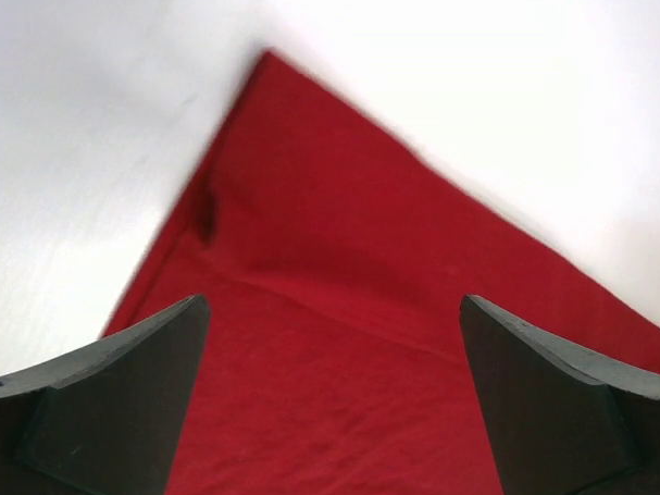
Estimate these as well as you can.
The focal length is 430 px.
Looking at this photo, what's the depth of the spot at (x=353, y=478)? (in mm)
343
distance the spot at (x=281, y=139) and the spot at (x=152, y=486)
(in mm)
182
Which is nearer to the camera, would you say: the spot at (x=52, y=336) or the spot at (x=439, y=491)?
spot at (x=52, y=336)
